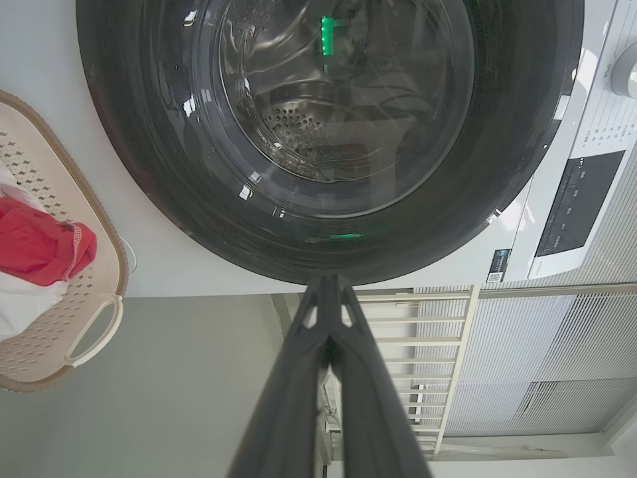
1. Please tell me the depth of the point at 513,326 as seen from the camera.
about 178.4 centimetres
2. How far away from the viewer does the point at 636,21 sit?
about 28.7 centimetres
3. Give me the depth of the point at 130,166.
about 37.1 centimetres
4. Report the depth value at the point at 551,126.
about 31.3 centimetres
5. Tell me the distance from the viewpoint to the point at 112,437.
about 61.2 centimetres
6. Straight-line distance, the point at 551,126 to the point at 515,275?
about 25.3 centimetres
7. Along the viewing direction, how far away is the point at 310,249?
about 43.2 centimetres
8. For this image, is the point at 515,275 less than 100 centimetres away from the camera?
yep
